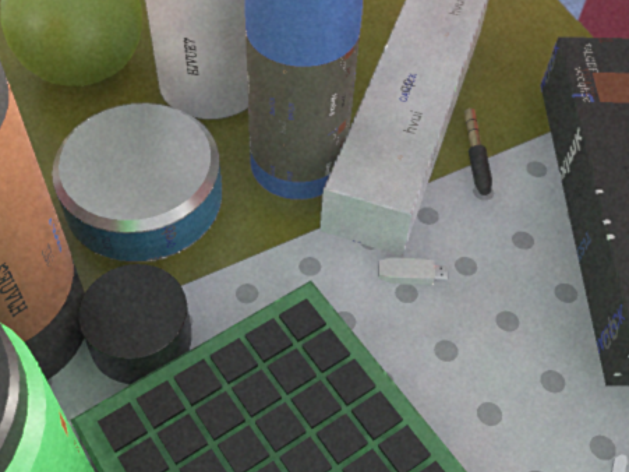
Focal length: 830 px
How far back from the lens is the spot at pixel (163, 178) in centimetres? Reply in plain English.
That's 41.0 centimeters.
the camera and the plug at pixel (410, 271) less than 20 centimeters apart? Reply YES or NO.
NO.
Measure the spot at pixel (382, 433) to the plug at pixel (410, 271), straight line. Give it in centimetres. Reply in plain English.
Straight line: 9.1 centimeters.
